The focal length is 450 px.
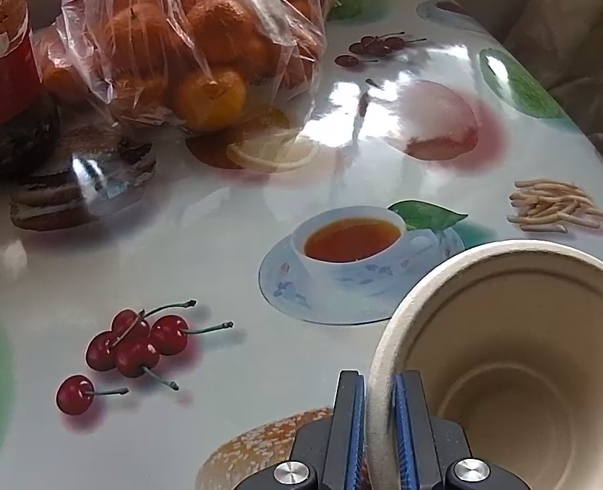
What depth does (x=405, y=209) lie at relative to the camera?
0.798 feet

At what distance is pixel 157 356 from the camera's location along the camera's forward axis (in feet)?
0.60

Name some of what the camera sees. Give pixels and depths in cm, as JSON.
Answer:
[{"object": "orange bag", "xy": [204, 26], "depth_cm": 22.4}, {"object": "bench", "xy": [15, 437], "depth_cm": 15.4}]

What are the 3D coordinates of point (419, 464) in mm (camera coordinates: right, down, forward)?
(22, 43, 79)

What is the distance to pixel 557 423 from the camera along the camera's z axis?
155 mm

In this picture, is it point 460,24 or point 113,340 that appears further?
point 460,24

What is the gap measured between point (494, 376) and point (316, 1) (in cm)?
26.0

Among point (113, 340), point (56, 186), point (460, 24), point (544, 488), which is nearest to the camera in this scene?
point (544, 488)

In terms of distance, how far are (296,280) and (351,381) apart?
100 mm

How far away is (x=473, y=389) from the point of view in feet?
0.53

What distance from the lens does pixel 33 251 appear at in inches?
8.12

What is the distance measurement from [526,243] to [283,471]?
0.398 feet

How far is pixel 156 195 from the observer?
9.17 inches

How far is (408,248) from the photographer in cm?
22.8

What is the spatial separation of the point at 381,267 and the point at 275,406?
0.09 metres

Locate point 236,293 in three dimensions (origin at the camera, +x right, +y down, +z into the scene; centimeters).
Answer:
(-3.0, 2.2, 20.5)

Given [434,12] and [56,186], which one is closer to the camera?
[56,186]

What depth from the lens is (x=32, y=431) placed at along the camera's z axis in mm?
158
